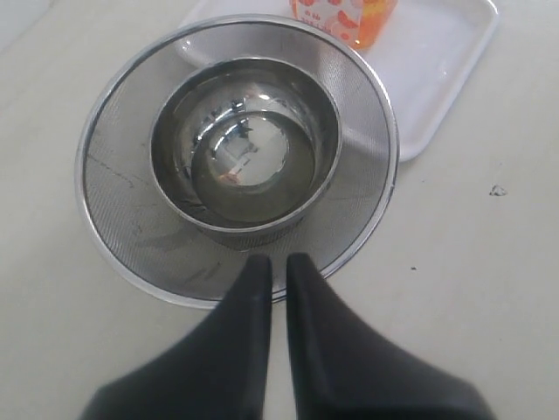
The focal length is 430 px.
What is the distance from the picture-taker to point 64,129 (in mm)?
412

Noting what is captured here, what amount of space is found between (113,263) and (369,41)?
28.7 centimetres

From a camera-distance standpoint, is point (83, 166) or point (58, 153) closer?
point (83, 166)

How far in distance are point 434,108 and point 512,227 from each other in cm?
11.5

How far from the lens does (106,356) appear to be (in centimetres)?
32.7

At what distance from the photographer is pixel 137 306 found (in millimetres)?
339

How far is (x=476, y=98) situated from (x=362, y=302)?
203mm

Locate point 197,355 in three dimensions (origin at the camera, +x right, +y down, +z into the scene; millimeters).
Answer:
(-13, 28, 72)

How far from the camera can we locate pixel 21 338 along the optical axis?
0.340 meters

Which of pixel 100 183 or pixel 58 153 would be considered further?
pixel 58 153

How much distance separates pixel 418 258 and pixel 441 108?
131 millimetres

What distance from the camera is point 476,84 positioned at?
379mm

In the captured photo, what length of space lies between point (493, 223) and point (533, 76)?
0.467 feet

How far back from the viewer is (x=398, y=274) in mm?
326

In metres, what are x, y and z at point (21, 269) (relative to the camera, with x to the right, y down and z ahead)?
(-0.214, 0.065, 0.363)

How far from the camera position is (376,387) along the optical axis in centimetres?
6.1

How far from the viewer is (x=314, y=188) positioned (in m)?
0.308

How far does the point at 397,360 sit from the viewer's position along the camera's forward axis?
0.228 feet

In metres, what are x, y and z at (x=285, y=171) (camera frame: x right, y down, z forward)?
(0.005, -0.014, 0.326)

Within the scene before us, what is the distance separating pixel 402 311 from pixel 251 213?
131 mm
